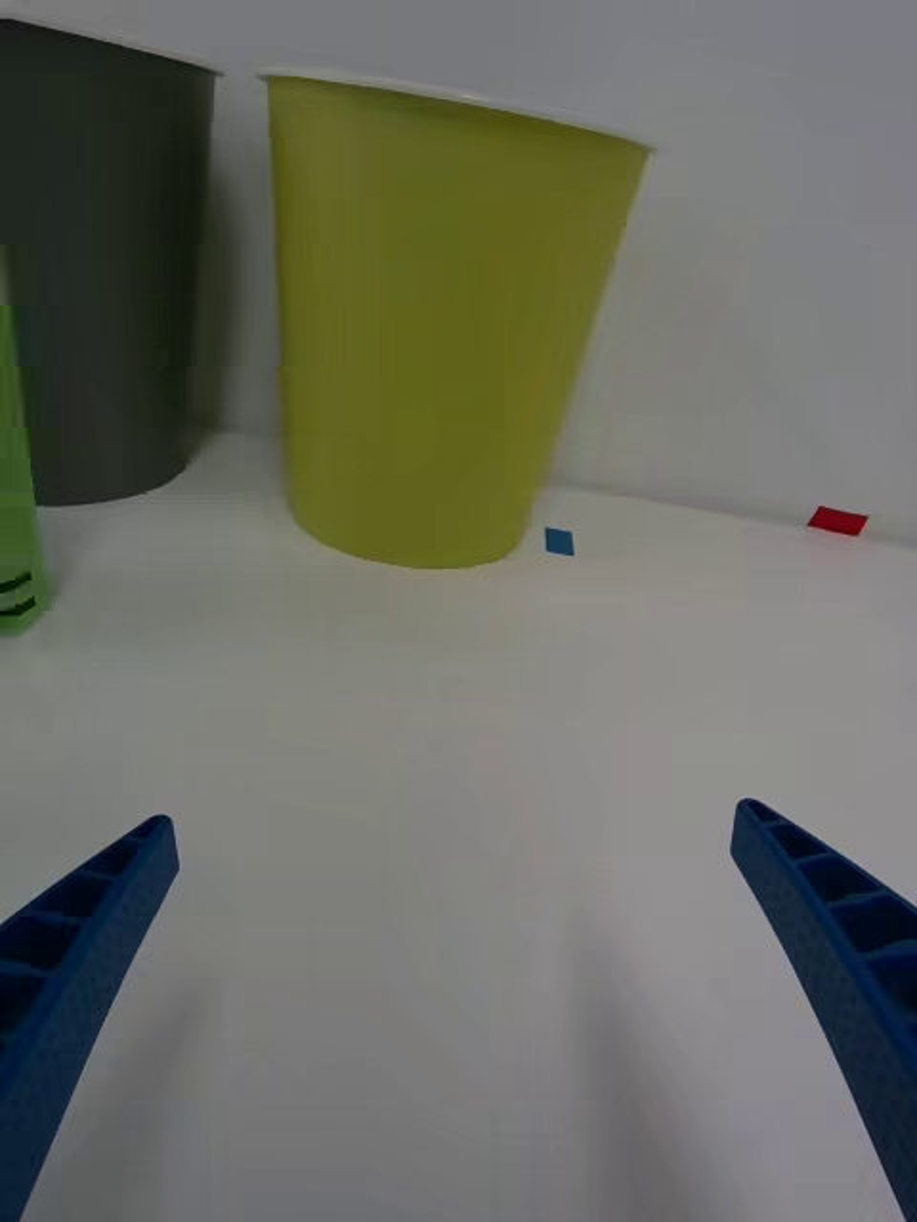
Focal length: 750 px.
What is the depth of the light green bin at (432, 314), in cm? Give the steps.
Physical span ≈ 22.6 cm
Opposite edges: (374, 559), (460, 103)
Span in the image = √((460 - 374)² + (559 - 103)²) = 464 px
Distance = focal length × physical span / span in the image = 750 × 22.6 / 464 = 36.5 cm
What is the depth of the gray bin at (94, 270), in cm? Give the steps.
Physical span ≈ 22.4 cm
Opposite edges: (107, 42), (107, 501)
Span in the image = 501 - 42 = 459 px
Distance = focal length × physical span / span in the image = 750 × 22.4 / 459 = 36.6 cm
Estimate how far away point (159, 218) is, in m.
0.383
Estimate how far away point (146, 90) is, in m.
0.344
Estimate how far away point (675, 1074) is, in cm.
20.8
